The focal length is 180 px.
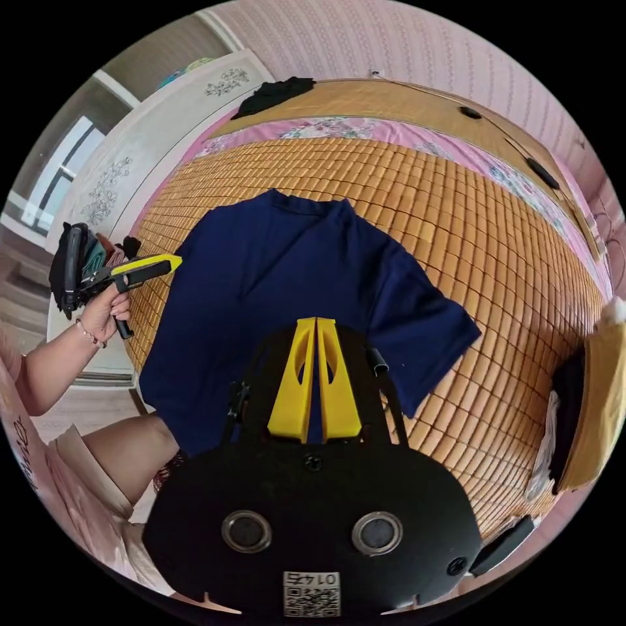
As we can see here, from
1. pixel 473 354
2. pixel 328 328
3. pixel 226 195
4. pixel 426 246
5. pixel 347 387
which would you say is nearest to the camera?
pixel 347 387

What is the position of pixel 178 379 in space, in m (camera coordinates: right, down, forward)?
(-0.231, 0.100, 0.252)

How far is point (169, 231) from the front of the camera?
0.357 meters

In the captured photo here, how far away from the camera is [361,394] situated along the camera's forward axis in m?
0.069

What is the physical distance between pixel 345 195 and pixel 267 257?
15.0 centimetres

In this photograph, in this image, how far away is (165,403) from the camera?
251 millimetres

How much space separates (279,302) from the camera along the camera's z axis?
0.223 metres

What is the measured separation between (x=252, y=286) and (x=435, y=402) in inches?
10.35

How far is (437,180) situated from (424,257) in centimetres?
16.0

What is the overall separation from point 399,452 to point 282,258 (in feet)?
0.766

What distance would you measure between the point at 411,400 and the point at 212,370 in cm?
25.7

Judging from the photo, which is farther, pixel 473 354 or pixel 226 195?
pixel 226 195

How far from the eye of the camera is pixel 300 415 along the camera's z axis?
6.3 centimetres

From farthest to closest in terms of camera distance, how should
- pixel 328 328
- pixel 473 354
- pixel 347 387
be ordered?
pixel 473 354 → pixel 328 328 → pixel 347 387

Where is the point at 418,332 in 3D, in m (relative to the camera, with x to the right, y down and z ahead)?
(0.109, 0.013, 0.172)

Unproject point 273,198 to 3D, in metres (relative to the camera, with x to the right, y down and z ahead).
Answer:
(-0.067, -0.203, 0.262)

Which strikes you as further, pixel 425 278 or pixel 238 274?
pixel 238 274

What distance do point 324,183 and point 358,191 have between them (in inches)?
2.39

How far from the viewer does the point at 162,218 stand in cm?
40.1

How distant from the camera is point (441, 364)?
162 mm

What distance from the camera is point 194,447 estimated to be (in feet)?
0.722

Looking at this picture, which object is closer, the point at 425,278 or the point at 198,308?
the point at 425,278

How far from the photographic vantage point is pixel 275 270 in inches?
9.09
